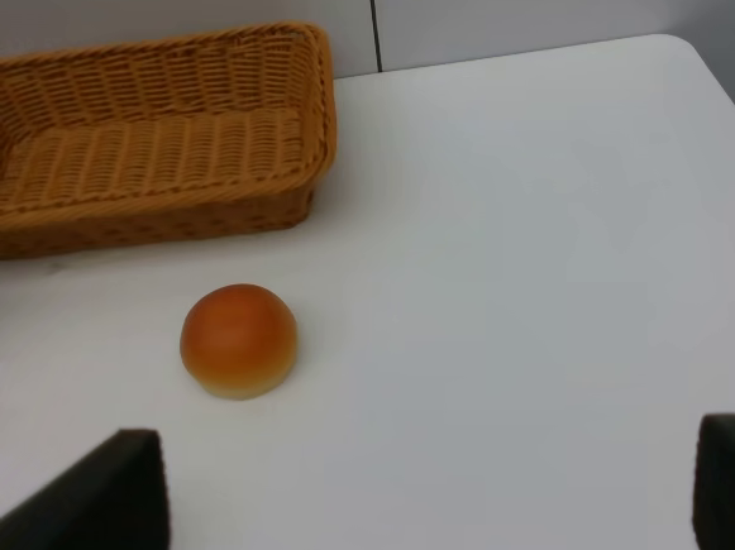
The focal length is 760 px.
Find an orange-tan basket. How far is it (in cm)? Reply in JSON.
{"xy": [152, 135], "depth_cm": 61.4}
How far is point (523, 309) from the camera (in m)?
0.47
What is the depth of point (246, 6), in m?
0.60
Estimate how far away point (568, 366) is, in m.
0.44
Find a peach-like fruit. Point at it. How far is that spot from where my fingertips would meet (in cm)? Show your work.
Where the fingertips would meet: pixel (433, 462), depth ~ 12.0 cm
Peach-like fruit: pixel (238, 339), depth ~ 42.2 cm
Forward = object depth - fingertip depth = 42.2 - 12.0 = 30.2 cm
Right of the fingertips ~ -9.6 cm
Down from the fingertips ~ 0.9 cm
Straight-line distance = sqrt(forward**2 + right**2 + down**2) = sqrt(30.2**2 + (-9.6)**2 + 0.9**2) = 31.7 cm
